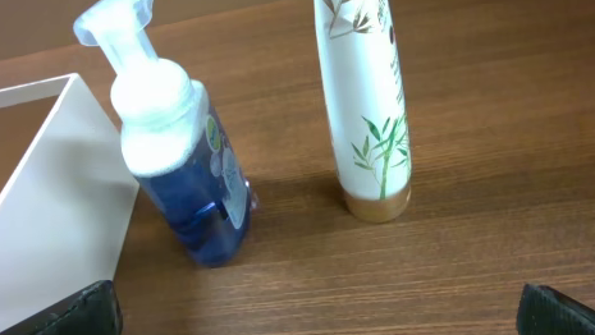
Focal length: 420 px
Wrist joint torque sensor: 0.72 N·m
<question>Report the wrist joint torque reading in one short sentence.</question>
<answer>The wrist joint torque reads 0.72 N·m.</answer>
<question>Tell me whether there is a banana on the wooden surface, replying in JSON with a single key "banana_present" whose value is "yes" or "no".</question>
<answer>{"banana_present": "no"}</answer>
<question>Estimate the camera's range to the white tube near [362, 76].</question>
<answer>200 millimeters</answer>
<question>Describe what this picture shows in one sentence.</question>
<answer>A dark blue bottle with a white pump top and a white cylindrical container with a green bamboo design stand on a brown wooden surface, with part of a white box-like object at the left and dark gripper tips at the bottom corners.</answer>
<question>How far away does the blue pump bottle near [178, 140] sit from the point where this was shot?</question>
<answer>224 millimeters</answer>
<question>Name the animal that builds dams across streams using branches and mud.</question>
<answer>The beaver</answer>
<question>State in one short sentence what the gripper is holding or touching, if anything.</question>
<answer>The gripper isn't holding or touching anything.</answer>
